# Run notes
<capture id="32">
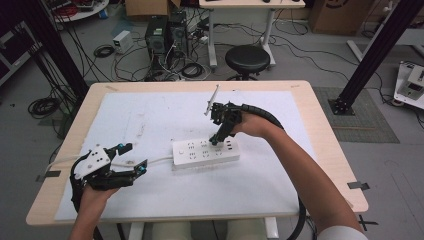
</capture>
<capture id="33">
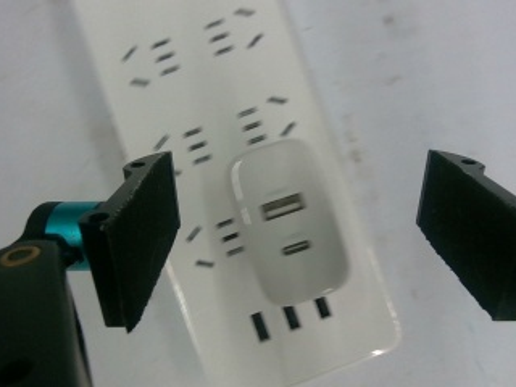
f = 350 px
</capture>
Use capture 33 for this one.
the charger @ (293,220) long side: 2.7 inches.
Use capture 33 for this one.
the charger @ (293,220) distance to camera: 6.0 inches.
